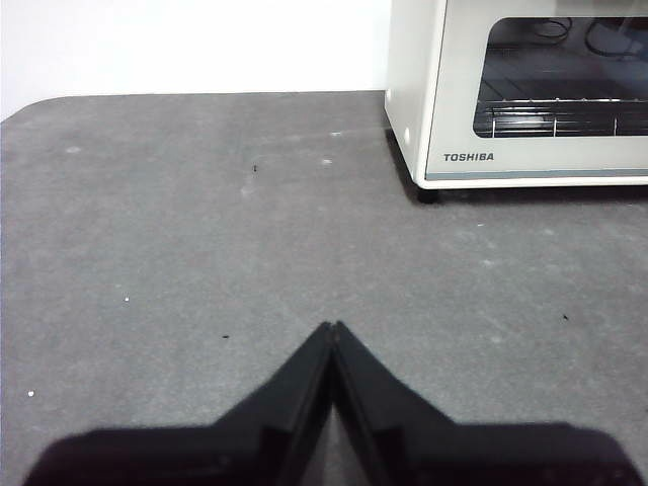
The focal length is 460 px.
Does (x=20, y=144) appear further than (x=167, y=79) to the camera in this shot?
No

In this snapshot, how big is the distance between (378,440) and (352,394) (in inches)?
0.83

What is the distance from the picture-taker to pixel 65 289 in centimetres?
32.3

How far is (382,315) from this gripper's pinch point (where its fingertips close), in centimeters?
18.1

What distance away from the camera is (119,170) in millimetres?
477

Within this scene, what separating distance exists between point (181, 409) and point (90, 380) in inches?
2.34

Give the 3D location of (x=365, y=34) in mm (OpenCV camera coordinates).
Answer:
(48, -298, 657)

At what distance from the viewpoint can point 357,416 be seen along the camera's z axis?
0.083 metres

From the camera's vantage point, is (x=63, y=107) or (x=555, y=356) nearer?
(x=555, y=356)

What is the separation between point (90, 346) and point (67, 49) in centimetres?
54.7

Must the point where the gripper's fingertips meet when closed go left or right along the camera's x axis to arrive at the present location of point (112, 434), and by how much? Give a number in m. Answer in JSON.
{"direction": "left", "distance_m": 0.028}

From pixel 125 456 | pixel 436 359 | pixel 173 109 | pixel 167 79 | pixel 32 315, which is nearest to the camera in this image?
pixel 125 456

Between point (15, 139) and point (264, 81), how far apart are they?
331 mm

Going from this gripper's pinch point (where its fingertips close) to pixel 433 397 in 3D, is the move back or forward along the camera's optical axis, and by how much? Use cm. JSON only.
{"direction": "forward", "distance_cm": 12.4}

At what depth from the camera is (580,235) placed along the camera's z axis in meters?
0.375

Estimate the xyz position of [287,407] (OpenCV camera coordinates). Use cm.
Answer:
(-0.8, 3.0, 8.4)

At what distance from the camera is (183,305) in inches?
12.15

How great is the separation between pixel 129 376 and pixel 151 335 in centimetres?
3.1

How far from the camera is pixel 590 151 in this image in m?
0.382

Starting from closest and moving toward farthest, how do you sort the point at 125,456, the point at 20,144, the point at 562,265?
the point at 125,456 < the point at 562,265 < the point at 20,144

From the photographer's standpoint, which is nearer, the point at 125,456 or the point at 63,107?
the point at 125,456

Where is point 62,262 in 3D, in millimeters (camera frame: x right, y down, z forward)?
(-202, 14, 348)

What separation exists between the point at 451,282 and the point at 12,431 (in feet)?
0.893

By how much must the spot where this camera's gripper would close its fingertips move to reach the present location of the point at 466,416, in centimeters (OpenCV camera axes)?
(6.8, 5.9, 11.4)

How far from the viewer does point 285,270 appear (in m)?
0.339

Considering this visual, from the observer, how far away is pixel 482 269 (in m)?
0.339

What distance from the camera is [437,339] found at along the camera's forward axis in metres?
0.282
